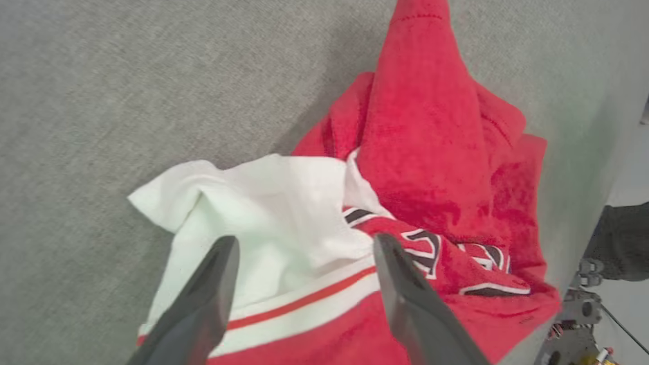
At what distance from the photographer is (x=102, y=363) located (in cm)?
14.9

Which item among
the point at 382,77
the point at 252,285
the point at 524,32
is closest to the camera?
the point at 252,285

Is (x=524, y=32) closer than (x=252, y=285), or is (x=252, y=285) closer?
(x=252, y=285)

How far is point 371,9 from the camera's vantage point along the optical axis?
21.5 cm

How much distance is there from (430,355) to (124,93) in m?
0.172

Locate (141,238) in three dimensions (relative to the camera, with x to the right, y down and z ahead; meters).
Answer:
(-0.088, 0.027, 0.159)

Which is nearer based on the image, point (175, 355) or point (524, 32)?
point (175, 355)

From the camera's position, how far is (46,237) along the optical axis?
14.7cm

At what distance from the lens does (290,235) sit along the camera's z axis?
0.424 feet

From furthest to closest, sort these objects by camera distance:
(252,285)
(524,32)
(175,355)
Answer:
(524,32) > (252,285) > (175,355)

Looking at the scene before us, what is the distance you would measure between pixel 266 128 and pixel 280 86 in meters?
0.026

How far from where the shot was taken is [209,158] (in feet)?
0.564

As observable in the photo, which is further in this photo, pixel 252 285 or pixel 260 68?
pixel 260 68

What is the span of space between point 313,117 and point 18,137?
5.66 inches

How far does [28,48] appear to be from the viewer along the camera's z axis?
0.153 m

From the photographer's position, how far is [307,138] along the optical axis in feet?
0.566

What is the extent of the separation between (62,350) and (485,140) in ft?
0.780

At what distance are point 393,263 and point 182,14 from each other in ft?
0.554

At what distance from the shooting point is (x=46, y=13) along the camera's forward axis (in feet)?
0.515

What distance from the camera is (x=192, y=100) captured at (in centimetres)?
17.3

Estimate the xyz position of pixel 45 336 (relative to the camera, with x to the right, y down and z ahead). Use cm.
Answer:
(-12.6, 6.9, 14.3)

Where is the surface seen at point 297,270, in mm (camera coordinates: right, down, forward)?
(-10, 34, 129)

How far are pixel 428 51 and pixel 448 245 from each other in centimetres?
9.3
